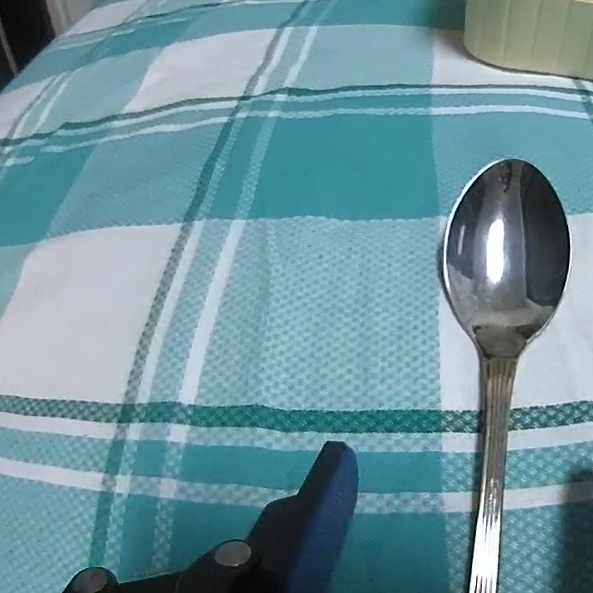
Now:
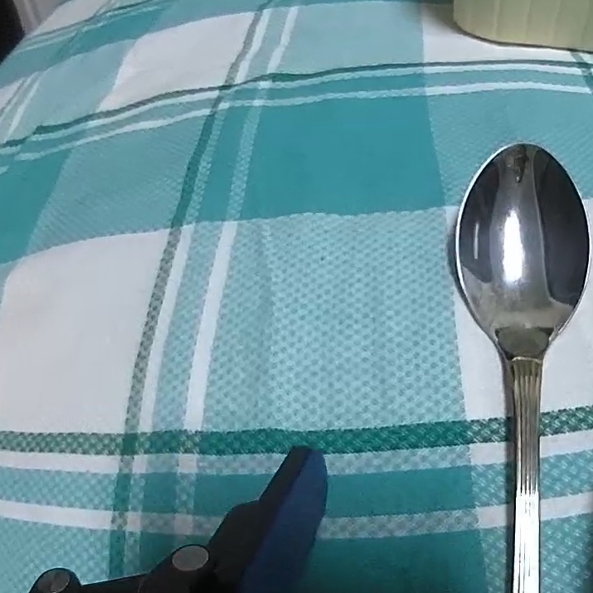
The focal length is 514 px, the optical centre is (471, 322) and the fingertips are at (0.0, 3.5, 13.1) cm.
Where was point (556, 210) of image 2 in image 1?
[538, 219]
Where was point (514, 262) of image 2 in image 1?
[496, 267]
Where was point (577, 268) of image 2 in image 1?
[556, 274]
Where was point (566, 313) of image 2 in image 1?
[543, 315]
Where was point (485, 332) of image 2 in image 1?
[465, 331]
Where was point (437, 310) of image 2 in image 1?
[422, 309]
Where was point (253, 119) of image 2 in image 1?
[267, 129]
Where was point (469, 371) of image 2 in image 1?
[447, 367]
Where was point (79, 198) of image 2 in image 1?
[98, 191]
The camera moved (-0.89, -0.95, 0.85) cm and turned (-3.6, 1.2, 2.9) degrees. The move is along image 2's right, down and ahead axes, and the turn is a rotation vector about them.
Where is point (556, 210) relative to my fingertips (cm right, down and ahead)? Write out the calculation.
In image 1: (538, 219)
Lens distortion: small
Corrected for the turn = (538, 219) rotated by (3.6, -1.2, -2.9) degrees = (522, 182)
Shift in x = 522 − 556 = -34 px
Pixels from centre = 522 − 471 = 51 px
Depth = (focal length × move right − pixels from centre × move ahead) ÷ shift = (514 × (-0.89) − 51 × 0.85) ÷ (-34) = (-457.46 − 43.35) ÷ (-34) = -500.81 ÷ (-34) = 14.7 cm
Right of the camera = (x − centre x) × depth ÷ focal length = (556 − 471) × 14.7 ÷ 514 = 2.4 cm
Down from the camera = (y − centre y) × depth ÷ focal length = (210 − 322) × 14.7 ÷ 514 = -3.2 cm
From the fingertips = (right, down, depth) − fingertips = (2.4, -3.2, 14.7) − (0.0, 3.5, 13.1) = (2.4, -6.7, 1.6) cm
Between the fingers? no
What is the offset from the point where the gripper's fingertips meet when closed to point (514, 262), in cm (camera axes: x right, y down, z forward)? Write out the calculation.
In image 1: (496, 267)
Lens distortion: small
Corrected for the turn = (496, 267) rotated by (3.6, -1.2, -2.9) degrees = (482, 233)
Shift in x = 482 − 514 = -32 px
Pixels from centre = 482 − 471 = 11 px
Depth = (focal length × move right − pixels from centre × move ahead) ÷ shift = (514 × (-0.89) − 11 × 0.85) ÷ (-32) = (-457.46 − 9.35) ÷ (-32) = -466.81 ÷ (-32) = 14.6 cm
Right of the camera = (x − centre x) × depth ÷ focal length = (514 − 471) × 14.6 ÷ 514 = 1.2 cm
Down from the camera = (y − centre y) × depth ÷ focal length = (262 − 322) × 14.6 ÷ 514 = -1.7 cm
From the fingertips = (right, down, depth) − fingertips = (1.2, -1.7, 14.6) − (0.0, 3.5, 13.1) = (1.2, -5.2, 1.5) cm
Between the fingers? no
